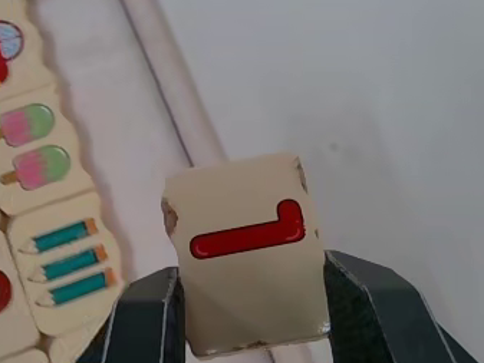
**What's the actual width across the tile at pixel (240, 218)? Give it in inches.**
Approximately 1.0 inches.

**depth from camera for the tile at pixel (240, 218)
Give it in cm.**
Depth: 9.8 centimetres.

